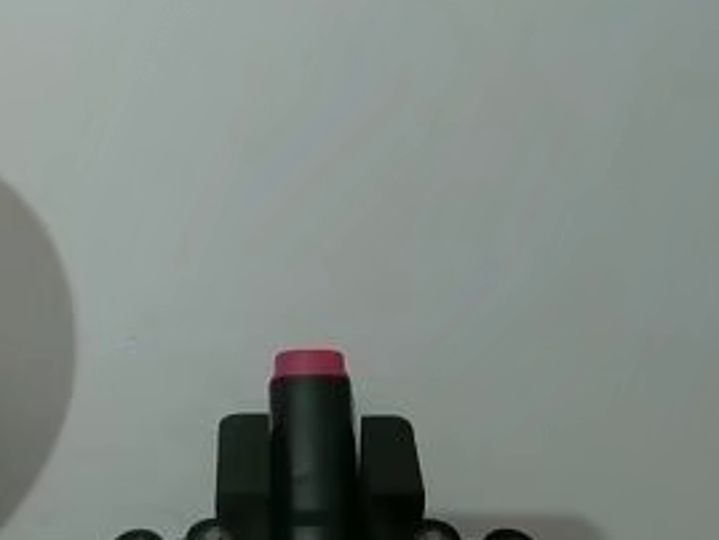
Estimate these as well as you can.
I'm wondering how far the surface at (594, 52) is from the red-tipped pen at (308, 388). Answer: 9.9 cm
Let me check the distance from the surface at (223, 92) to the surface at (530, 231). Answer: 6.3 cm
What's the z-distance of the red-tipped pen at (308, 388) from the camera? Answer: 16.4 cm
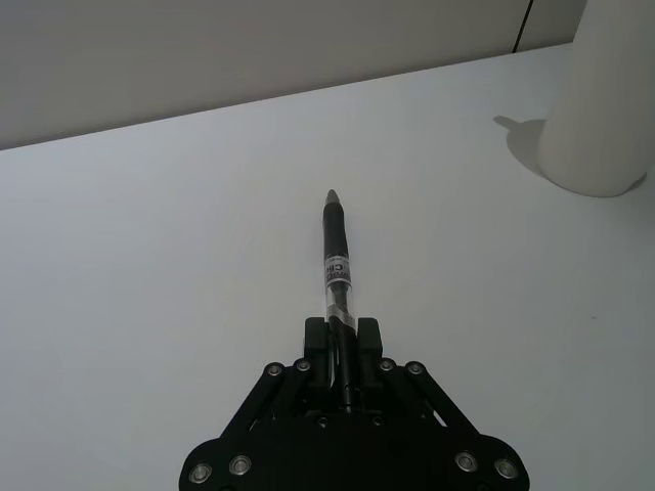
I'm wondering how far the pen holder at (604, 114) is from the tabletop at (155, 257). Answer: 25.3 cm
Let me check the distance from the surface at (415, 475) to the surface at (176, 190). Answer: 20.8 cm
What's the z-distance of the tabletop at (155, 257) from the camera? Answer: 20.9 cm
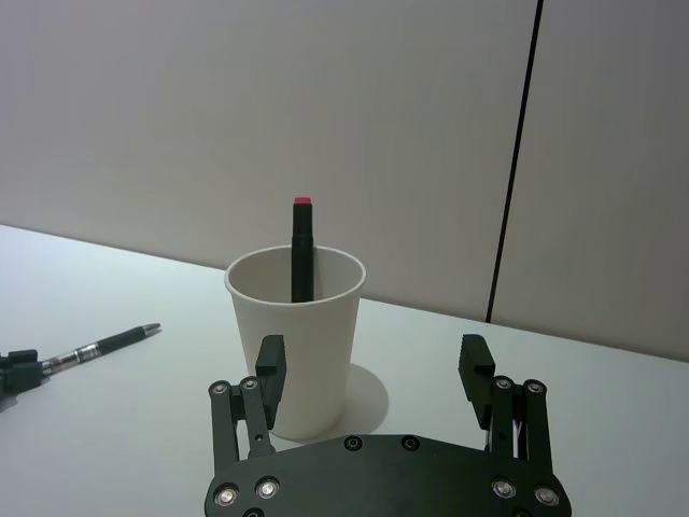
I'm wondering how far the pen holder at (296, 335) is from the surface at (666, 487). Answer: 24.6 cm
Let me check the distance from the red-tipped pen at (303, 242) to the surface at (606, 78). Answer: 26.3 cm
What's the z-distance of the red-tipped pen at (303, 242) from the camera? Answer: 29.1 cm
